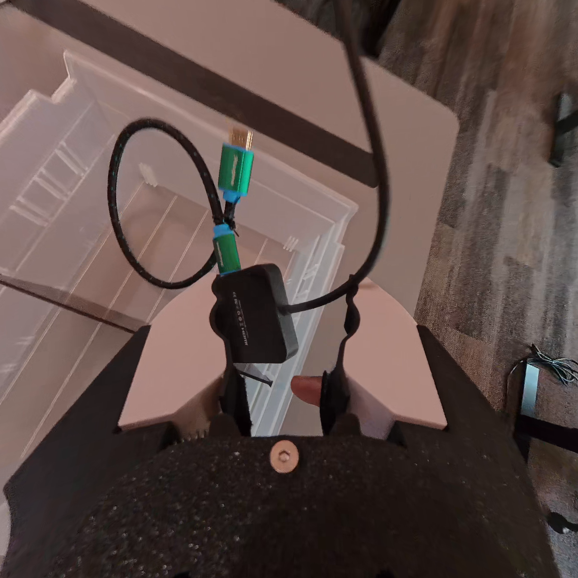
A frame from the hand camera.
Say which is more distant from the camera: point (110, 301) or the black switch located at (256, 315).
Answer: point (110, 301)
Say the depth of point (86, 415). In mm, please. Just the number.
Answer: 60
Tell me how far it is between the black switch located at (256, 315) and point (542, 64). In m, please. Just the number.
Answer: 2.732
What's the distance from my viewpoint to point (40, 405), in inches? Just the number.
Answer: 7.9
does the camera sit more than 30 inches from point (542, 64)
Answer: yes
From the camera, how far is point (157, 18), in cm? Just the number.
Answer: 28.1
